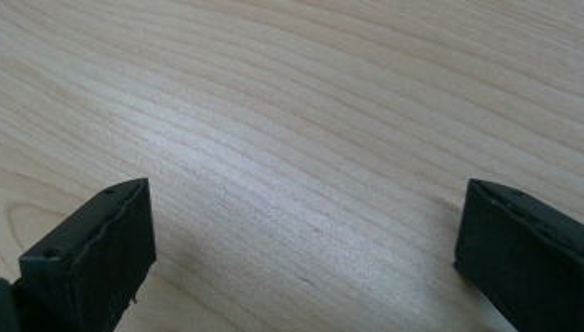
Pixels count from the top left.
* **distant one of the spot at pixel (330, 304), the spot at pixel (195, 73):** spot at pixel (195, 73)
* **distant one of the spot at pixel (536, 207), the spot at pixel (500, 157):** spot at pixel (500, 157)
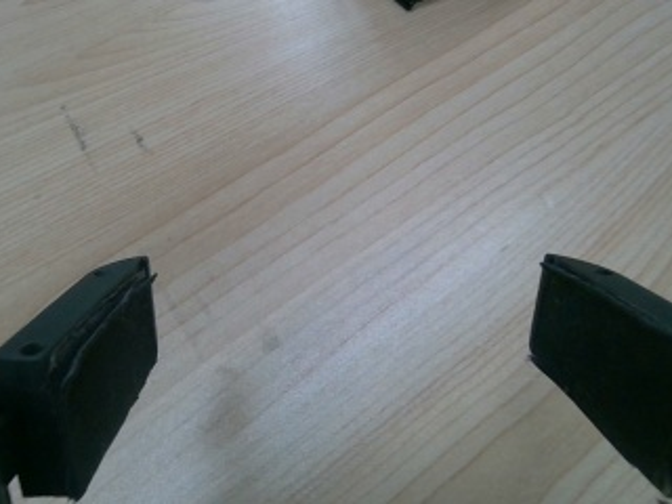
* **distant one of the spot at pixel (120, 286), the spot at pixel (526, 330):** spot at pixel (526, 330)
